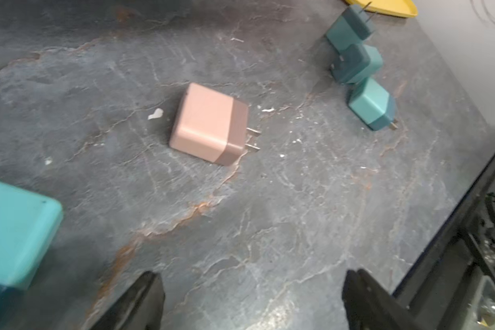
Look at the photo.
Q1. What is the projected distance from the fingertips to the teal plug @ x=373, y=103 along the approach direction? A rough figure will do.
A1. approx. 0.21m

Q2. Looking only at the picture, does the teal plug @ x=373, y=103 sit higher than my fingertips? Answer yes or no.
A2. yes

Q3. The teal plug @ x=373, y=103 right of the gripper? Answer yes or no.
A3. yes

